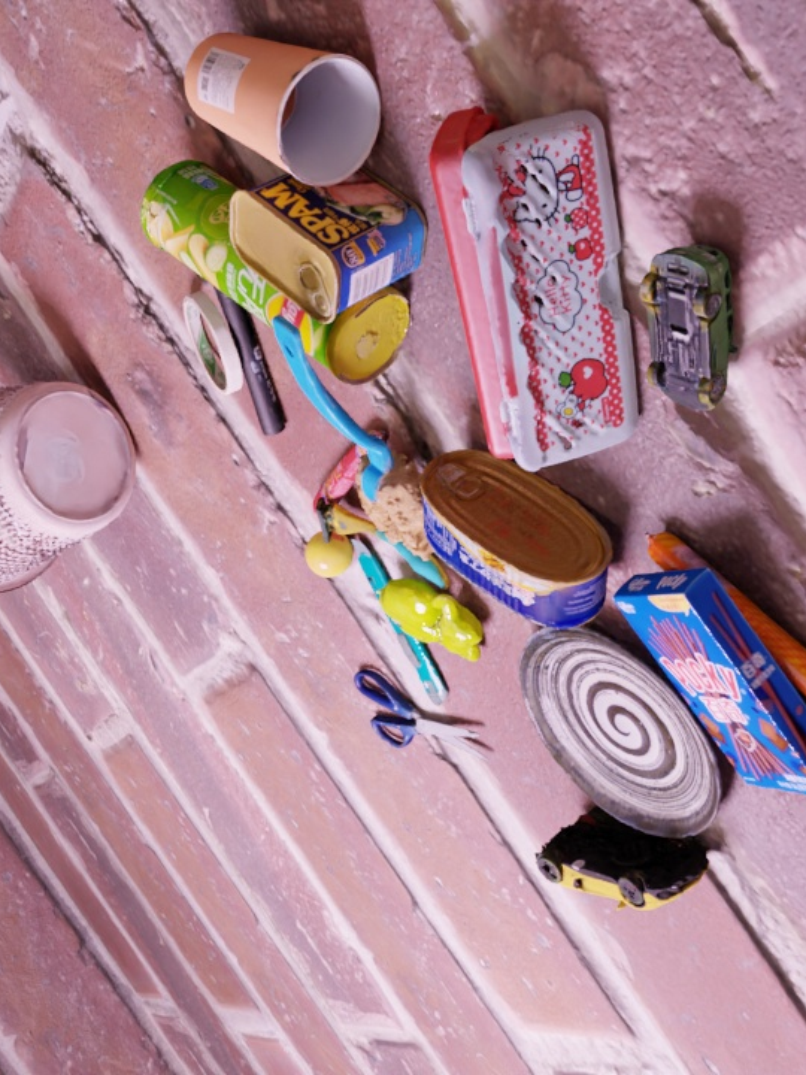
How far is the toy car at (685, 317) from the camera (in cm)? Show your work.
Edge pixels: (687, 245), (691, 409)
Actual span ≈ 8.7 cm
Span in the image = √((691 - 687)² + (409 - 245)²) = 164 px
Focal length ≈ 1370 px
Depth = focal length · actual span / span in the image = 1370 · 8.7 / 164 = 72.7 cm
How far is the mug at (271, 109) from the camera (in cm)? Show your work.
Edge pixels: (184, 89), (380, 127)
Actual span ≈ 12.6 cm
Span in the image = √((380 - 184)² + (127 - 89)²) = 200 px
Depth = focal length · actual span / span in the image = 1370 · 12.6 / 200 = 86.3 cm
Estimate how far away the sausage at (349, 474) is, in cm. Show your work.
Edge pixels: (373, 428), (322, 509)
Actual span ≈ 7.5 cm
Span in the image = √((373 - 322)² + (509 - 428)²) = 96 px
Depth = focal length · actual span / span in the image = 1370 · 7.5 / 96 = 107.0 cm
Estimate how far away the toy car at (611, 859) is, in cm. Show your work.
Edge pixels: (550, 839), (695, 885)
Actual span ≈ 11.3 cm
Span in the image = √((695 - 550)² + (885 - 839)²) = 152 px
Depth = focal length · actual span / span in the image = 1370 · 11.3 / 152 = 101.8 cm
